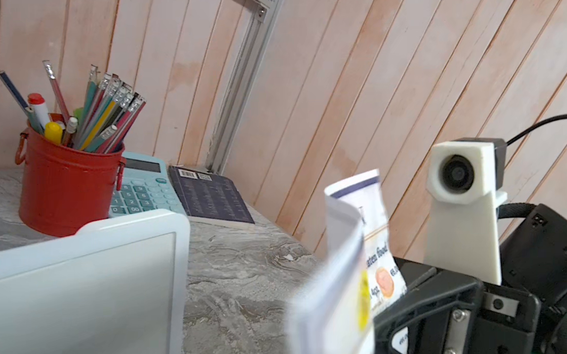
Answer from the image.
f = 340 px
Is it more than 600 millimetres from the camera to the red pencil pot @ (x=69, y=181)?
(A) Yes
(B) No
(B)
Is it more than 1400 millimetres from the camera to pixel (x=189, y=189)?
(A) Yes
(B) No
(B)
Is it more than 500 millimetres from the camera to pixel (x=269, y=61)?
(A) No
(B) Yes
(B)
